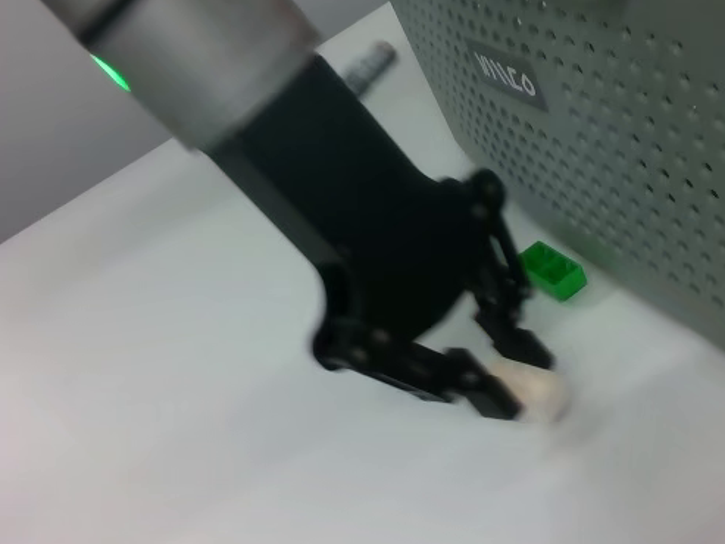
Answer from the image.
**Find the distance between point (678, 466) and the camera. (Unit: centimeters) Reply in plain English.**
Point (678, 466) has a depth from the camera of 30 cm.

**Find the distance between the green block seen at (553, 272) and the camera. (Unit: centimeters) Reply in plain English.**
The green block seen at (553, 272) has a depth from the camera of 39 cm.

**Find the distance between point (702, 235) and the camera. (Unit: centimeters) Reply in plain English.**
Point (702, 235) has a depth from the camera of 28 cm.

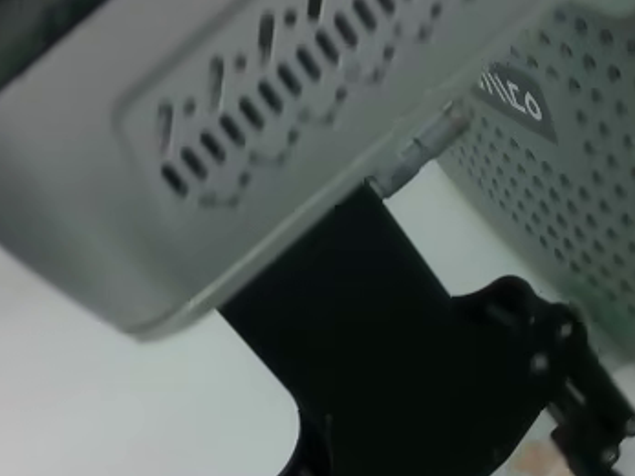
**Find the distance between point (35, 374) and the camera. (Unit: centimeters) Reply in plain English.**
Point (35, 374) has a depth from the camera of 51 cm.

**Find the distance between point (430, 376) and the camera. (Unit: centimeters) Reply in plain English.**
Point (430, 376) has a depth from the camera of 21 cm.

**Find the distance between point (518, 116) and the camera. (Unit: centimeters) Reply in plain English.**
Point (518, 116) has a depth from the camera of 34 cm.

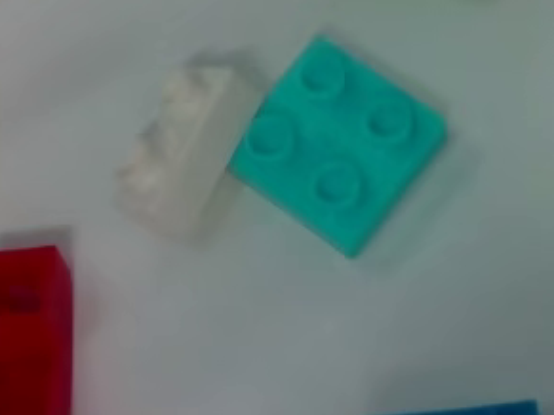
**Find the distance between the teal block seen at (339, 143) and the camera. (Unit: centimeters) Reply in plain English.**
The teal block seen at (339, 143) has a depth from the camera of 22 cm.

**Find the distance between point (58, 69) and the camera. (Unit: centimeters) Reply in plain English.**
Point (58, 69) has a depth from the camera of 24 cm.

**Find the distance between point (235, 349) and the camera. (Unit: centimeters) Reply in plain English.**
Point (235, 349) has a depth from the camera of 22 cm.

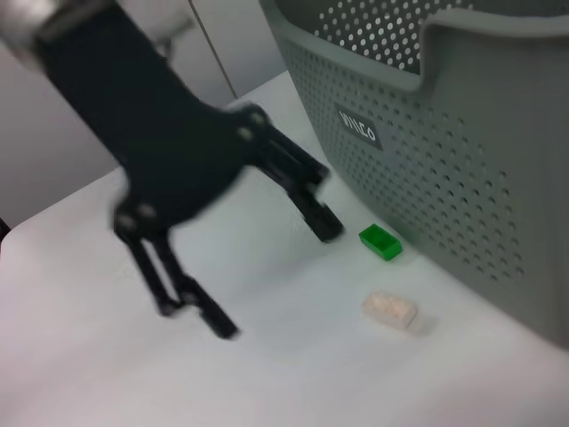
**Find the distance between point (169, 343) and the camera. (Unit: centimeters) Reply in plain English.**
Point (169, 343) has a depth from the camera of 41 cm.

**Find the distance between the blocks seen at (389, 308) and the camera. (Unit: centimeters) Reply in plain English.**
The blocks seen at (389, 308) has a depth from the camera of 35 cm.

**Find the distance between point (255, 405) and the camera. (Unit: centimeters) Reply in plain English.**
Point (255, 405) has a depth from the camera of 34 cm.

